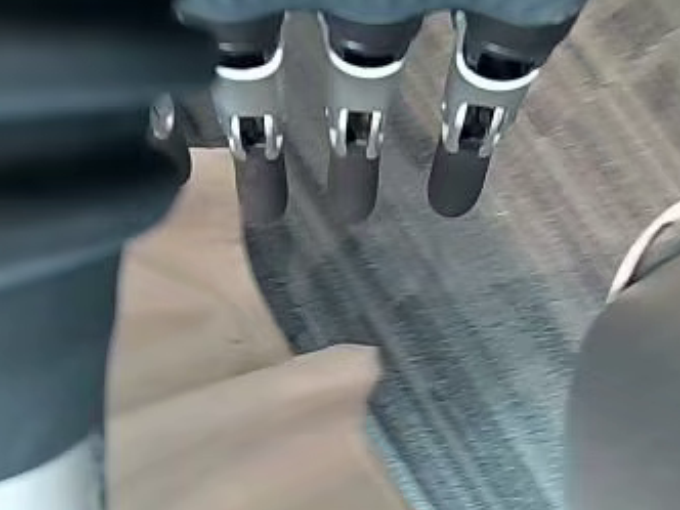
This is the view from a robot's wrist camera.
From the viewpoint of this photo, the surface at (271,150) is 6.1 in away.
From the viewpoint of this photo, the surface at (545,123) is 27.1 in away.
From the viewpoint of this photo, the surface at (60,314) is 2.4 in away.
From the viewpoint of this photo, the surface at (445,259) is 28.4 in away.
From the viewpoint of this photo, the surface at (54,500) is 2.6 in away.
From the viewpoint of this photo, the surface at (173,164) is 2.5 in away.
